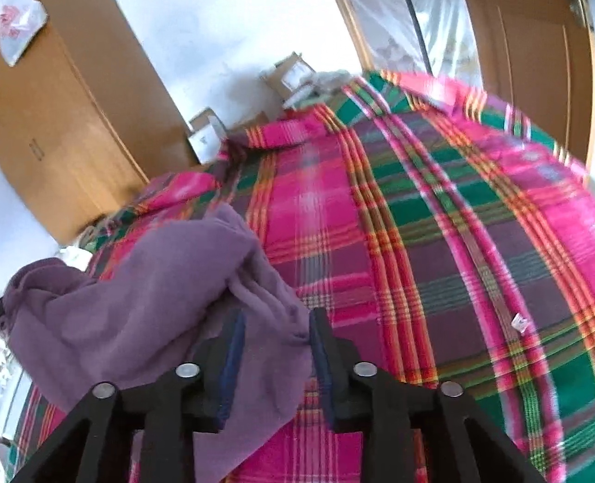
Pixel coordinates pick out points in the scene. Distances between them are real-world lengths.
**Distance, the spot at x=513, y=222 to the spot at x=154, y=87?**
It's about 1538mm.

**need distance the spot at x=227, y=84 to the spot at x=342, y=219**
My estimate is 1343mm.

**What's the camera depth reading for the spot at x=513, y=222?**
Looks like 208mm.

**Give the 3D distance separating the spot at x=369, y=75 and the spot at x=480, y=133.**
~197mm

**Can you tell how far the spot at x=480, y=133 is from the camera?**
Somewhere near 319mm.

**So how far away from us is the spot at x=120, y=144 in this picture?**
Somewhere near 889mm.

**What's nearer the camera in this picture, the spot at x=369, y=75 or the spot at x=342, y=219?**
The spot at x=342, y=219 sits closer.

